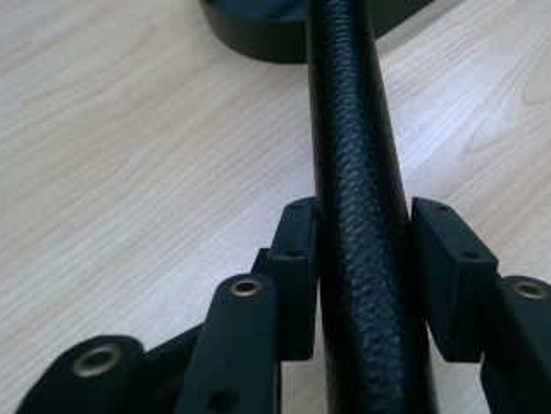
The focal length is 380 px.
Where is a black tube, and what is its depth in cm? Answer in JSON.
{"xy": [355, 173], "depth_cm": 10.1}
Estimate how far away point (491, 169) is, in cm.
18.7
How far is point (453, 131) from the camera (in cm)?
19.9
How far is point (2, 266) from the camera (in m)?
0.192
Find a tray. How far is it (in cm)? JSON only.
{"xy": [260, 28], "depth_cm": 21.5}
